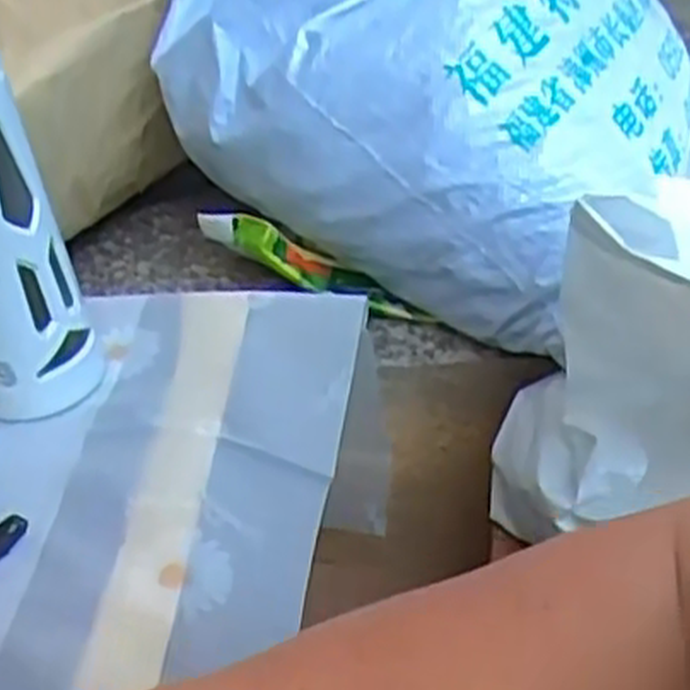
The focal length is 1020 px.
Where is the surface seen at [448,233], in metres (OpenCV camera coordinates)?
(0.066, -0.070, 0.661)

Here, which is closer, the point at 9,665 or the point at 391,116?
the point at 9,665

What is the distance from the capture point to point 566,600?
0.307 m

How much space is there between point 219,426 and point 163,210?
479 mm

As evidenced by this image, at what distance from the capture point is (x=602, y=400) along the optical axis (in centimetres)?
55.9

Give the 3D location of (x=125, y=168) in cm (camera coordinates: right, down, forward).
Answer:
(-18.4, -14.7, 88.1)

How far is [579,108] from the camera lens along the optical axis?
0.632m

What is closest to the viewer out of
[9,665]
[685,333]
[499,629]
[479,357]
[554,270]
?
[499,629]

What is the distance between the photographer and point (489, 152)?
63.7cm

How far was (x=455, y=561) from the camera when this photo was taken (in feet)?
2.683

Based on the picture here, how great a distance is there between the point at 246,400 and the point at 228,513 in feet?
0.256

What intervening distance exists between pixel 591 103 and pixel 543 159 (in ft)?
0.150

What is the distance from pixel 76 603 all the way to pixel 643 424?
310 mm

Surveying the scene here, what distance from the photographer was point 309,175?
2.231 ft

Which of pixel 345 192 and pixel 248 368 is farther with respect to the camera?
pixel 345 192

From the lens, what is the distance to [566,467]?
1.977ft

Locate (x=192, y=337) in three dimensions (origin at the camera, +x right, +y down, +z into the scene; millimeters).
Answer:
(-87, -4, 588)

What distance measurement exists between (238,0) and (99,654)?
475 mm

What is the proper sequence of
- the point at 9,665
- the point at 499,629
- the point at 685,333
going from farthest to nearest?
the point at 685,333, the point at 9,665, the point at 499,629

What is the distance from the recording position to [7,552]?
1.501 feet

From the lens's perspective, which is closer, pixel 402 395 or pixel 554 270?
pixel 554 270

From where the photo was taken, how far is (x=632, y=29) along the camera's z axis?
686 millimetres

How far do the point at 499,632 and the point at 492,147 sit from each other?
15.54 inches
